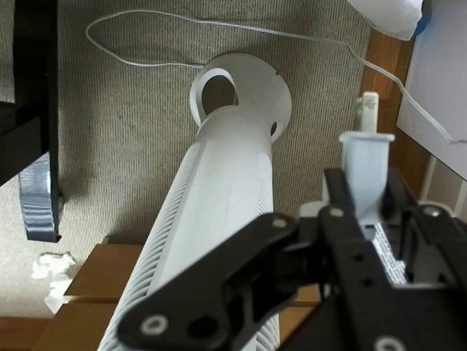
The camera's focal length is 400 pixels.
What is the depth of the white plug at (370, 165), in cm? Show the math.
Real size ~ 1.8 cm
Endpoints: (341, 160), (388, 168)
Size in the image = sqrt((388 - 341)**2 + (168 - 160)**2) = 48 px
Distance from the camera = focal length * real size / size in the image = 400 * 1.8 / 48 = 15.0 cm
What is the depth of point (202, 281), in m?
0.095
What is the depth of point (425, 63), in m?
0.978
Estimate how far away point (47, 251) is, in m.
1.195
